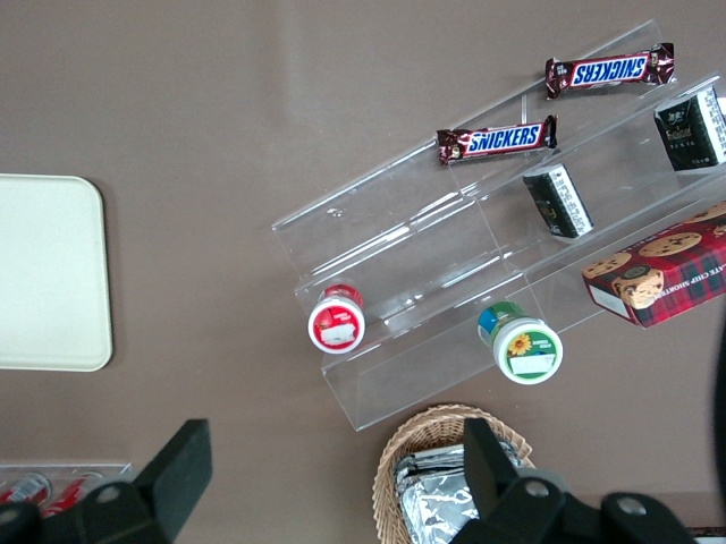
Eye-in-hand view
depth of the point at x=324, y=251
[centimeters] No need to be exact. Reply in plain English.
The point at x=324, y=251 appears at a camera distance of 58 cm.
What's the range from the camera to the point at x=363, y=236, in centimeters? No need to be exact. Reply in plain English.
The point at x=363, y=236 appears at a camera distance of 58 cm.
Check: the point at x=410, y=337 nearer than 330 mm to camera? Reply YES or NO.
NO
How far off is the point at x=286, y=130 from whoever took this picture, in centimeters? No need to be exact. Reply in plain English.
Looking through the camera, the point at x=286, y=130 is about 56 cm away.
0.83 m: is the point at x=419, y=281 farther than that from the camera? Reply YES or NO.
NO
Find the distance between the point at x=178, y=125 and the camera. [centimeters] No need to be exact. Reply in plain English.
The camera is separated from the point at x=178, y=125 by 56 cm.
